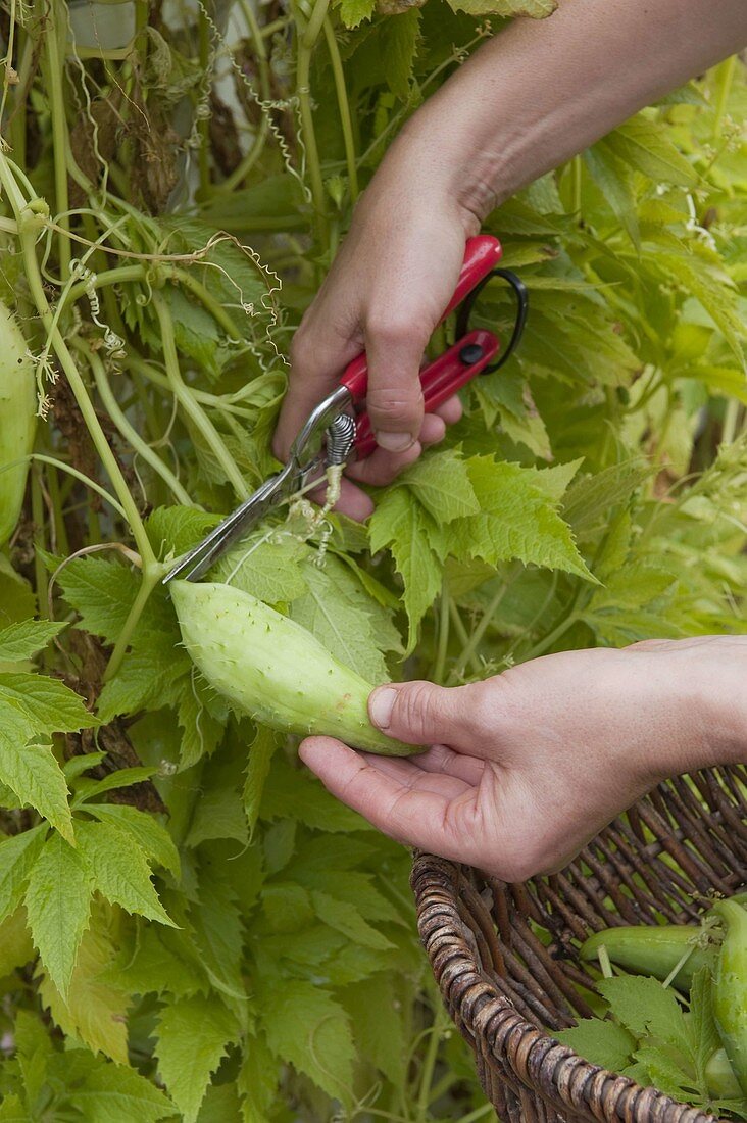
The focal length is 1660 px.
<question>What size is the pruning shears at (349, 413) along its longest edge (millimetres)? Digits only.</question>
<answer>186</answer>
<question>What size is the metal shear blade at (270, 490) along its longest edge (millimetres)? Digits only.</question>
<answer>103</answer>
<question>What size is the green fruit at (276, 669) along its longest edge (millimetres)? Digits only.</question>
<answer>106</answer>
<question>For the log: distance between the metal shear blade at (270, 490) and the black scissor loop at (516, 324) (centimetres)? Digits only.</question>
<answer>13.8</answer>
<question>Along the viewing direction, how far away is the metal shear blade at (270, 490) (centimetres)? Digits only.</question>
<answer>65.0</answer>
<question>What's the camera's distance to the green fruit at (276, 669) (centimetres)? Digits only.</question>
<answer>59.3</answer>
